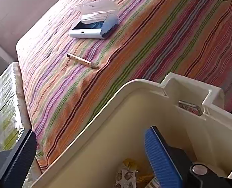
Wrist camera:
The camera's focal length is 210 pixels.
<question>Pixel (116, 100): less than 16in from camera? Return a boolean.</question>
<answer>true</answer>
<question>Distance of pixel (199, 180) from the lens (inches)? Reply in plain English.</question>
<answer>From the viewpoint of this photo, pixel (199, 180) is 2.9in away.</answer>
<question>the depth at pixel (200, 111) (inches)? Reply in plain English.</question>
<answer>Looking through the camera, pixel (200, 111) is about 7.2in away.</answer>
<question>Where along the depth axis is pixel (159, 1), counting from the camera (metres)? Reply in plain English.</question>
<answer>The camera sees pixel (159, 1) at a depth of 0.345m.</answer>
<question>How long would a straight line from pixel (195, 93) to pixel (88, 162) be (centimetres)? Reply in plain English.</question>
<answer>In the real scene, pixel (195, 93) and pixel (88, 162) are separated by 15.0cm, point to point.</answer>
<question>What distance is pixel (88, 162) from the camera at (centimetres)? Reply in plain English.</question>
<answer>Pixel (88, 162) appears at a camera distance of 24.5cm.</answer>
